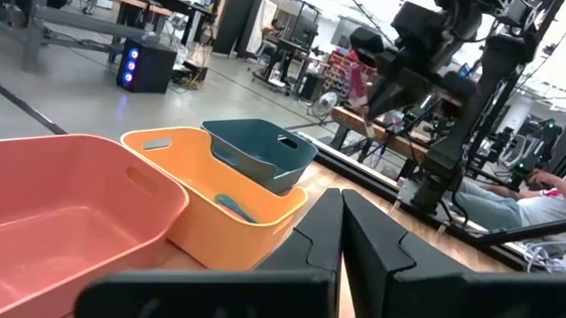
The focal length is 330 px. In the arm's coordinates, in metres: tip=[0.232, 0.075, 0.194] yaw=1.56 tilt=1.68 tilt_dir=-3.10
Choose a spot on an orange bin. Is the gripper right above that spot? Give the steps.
Orange bin: pixel (229, 243)
Where the gripper would land: below the image
Offset right in the image ≈ -0.041 m
Offset up in the image ≈ 0.181 m
Image right, in the arm's axes = (cos(yaw), sin(yaw)) = (cos(1.56), sin(1.56)) = (0.011, 1.000)
Image up, in the arm's axes = (-sin(yaw), cos(yaw)) = (-1.000, 0.011)
Move = offset right × image right + offset up × image up = -0.041 × (0.011, 1.000) + 0.181 × (-1.000, 0.011) = (-0.181, -0.039) m
New position = tip + move = (0.232, 0.075) + (-0.181, -0.039) = (0.051, 0.036) m
Distance to move = √((-0.181)² + (-0.039)²) = 0.185 m
Lined up (within 0.02 m)? 0.185 ≥ 0.02, so no
